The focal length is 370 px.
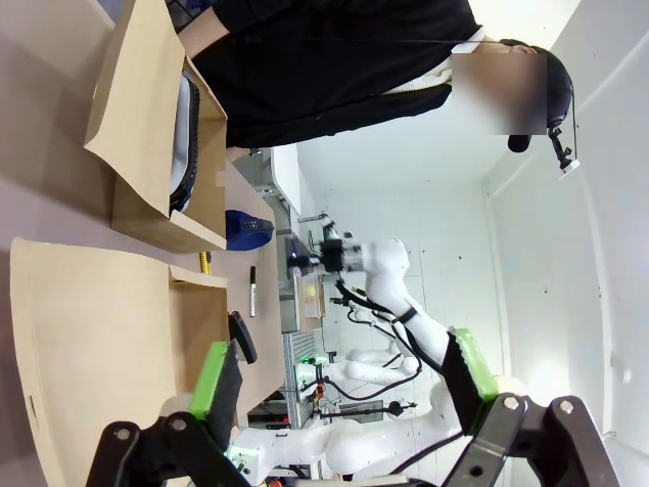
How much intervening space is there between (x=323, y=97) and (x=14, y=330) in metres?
0.690

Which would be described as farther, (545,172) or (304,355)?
(304,355)

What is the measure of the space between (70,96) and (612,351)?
2333 millimetres

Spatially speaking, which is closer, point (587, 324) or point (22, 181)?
point (22, 181)

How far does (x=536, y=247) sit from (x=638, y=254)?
3.489ft

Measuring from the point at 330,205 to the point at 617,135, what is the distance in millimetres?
2492

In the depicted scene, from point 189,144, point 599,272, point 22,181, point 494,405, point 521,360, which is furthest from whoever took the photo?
point 521,360

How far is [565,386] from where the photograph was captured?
6.429ft

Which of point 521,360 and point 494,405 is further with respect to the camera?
point 521,360

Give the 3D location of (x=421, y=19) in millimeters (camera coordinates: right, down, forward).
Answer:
(186, -430, 608)

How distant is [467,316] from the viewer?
9.806ft

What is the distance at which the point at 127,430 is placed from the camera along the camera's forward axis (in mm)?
85

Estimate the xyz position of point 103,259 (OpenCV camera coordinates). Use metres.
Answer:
(-0.187, 0.013, 0.276)

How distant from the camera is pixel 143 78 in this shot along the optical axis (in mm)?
298

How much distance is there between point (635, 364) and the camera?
1.325m

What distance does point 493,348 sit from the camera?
2899mm

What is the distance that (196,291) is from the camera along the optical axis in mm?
558

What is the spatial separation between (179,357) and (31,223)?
33.2cm

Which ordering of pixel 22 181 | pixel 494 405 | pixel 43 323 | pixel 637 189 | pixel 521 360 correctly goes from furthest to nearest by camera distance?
pixel 521 360, pixel 637 189, pixel 22 181, pixel 43 323, pixel 494 405

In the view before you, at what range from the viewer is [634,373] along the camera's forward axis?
52.07 inches

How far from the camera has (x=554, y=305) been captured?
7.111ft

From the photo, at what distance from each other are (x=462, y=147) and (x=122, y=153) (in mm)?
3013

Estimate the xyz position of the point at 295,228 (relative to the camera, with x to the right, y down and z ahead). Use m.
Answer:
(-0.227, -0.118, 2.934)
